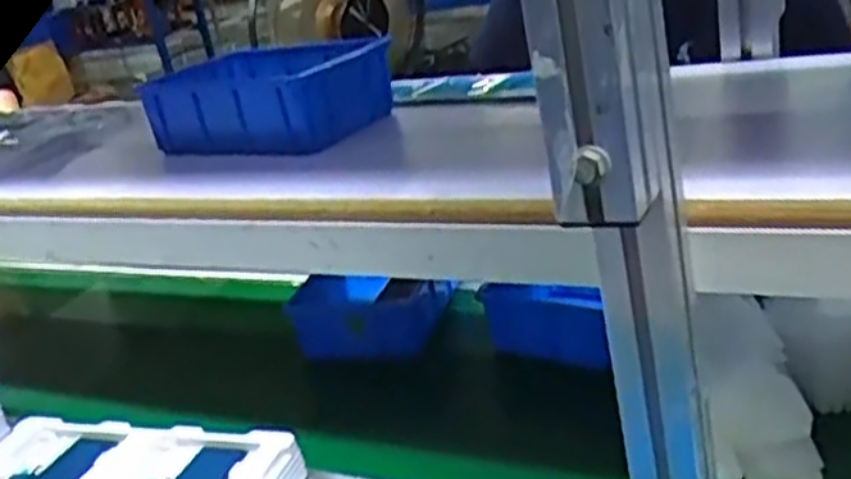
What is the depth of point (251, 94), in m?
0.762
